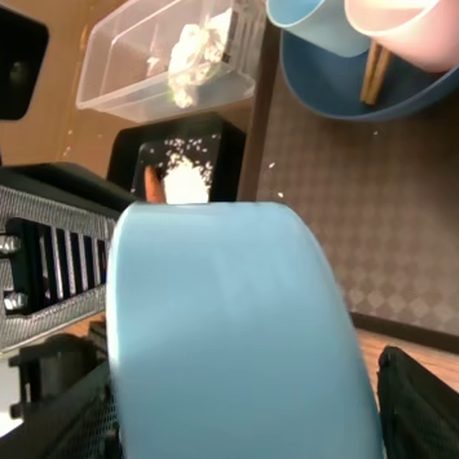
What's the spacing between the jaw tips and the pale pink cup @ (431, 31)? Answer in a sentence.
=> Distance from the claw tips to the pale pink cup @ (431, 31) is estimated at 25.5 centimeters.
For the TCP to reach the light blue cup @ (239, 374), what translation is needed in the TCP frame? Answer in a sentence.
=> The fingertips will meet the light blue cup @ (239, 374) after a gripper-frame move of 0.1 centimeters left, 1.6 centimeters up and 1.4 centimeters back.
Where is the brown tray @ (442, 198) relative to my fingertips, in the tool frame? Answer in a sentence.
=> Using the gripper's own axes, the move from the fingertips to the brown tray @ (442, 198) is 14.0 centimeters right, 3.3 centimeters down and 21.5 centimeters forward.
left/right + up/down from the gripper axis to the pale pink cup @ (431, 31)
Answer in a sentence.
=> The sideways and vertical offset from the gripper's axis to the pale pink cup @ (431, 31) is 11.2 centimeters right and 7.6 centimeters up.
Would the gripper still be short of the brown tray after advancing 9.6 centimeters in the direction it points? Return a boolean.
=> true
